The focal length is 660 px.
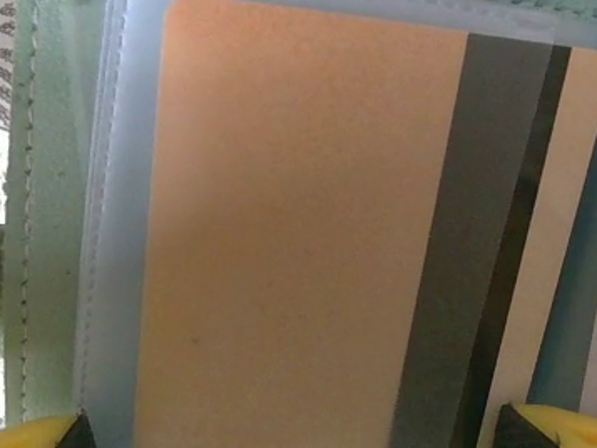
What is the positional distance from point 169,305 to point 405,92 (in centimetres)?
4.0

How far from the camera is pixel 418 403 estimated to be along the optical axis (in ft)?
0.30

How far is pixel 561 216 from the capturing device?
0.271 ft

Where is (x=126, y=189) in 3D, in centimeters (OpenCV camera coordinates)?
(-2.1, -0.4, 8.0)

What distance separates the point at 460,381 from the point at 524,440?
0.035 ft

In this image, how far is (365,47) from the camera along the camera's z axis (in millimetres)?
76

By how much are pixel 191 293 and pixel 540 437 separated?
46 mm

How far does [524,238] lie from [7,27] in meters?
0.12

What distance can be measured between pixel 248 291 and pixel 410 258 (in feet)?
0.07

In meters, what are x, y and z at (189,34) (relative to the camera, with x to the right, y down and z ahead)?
(-0.013, -0.022, 0.074)

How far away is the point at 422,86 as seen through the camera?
77 millimetres

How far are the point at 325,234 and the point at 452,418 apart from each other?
0.107 ft

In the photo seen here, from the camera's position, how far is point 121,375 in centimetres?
8.9

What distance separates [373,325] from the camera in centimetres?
8.7

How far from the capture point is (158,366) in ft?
0.29

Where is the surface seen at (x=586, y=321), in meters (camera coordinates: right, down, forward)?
(0.038, 0.013, 0.086)

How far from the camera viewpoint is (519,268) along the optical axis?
85 millimetres

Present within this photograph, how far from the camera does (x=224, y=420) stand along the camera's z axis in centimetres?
9.1
